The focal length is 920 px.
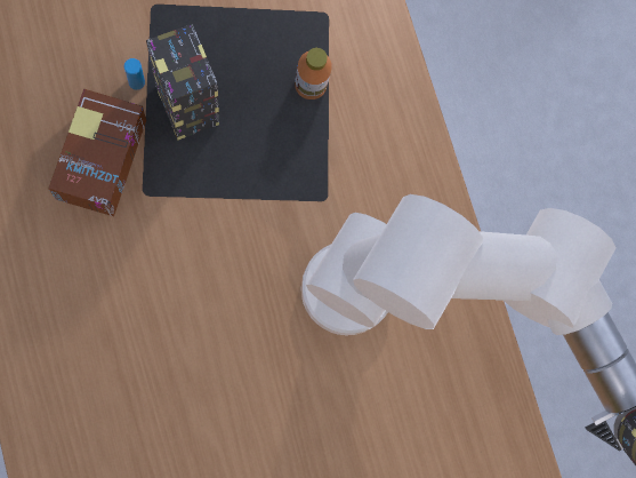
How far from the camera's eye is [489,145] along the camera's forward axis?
2445mm

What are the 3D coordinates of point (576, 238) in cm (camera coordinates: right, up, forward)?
(30.7, 0.1, 109.8)

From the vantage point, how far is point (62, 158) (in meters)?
1.32

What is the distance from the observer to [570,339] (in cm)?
113.4

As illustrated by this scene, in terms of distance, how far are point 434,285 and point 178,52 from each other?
513 mm

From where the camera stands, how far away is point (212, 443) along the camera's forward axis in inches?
51.93

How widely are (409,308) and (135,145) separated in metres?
0.57

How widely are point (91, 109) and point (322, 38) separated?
381 millimetres

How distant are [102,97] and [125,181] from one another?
12.7 cm

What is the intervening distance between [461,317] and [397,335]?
0.336 feet

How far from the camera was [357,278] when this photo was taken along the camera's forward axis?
1.01 meters

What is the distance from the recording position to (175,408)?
132.4 centimetres

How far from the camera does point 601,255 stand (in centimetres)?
110.6

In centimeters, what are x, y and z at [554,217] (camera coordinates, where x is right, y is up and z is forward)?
(28.7, 2.6, 112.0)

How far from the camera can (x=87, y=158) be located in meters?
1.32

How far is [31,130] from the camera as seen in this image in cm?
139.0

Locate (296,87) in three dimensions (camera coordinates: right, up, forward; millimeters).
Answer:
(-34, 235, 1435)
